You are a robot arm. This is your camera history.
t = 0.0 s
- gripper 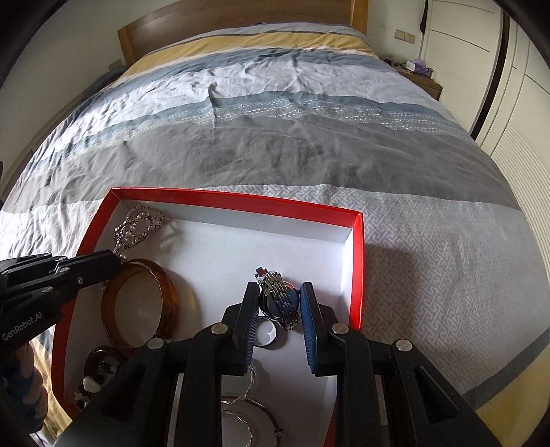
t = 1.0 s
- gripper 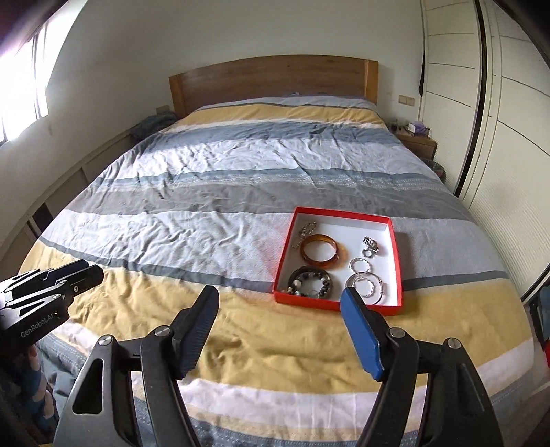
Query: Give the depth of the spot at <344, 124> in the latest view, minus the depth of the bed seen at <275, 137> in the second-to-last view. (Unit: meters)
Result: 0.919 metres.
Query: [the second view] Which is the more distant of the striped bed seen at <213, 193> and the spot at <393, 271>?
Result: The striped bed seen at <213, 193>.
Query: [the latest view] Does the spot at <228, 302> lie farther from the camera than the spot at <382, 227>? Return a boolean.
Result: False
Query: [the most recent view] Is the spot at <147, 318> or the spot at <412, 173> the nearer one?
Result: The spot at <147, 318>.
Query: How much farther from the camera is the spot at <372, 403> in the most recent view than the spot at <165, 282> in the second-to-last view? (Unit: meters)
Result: 0.062 metres.
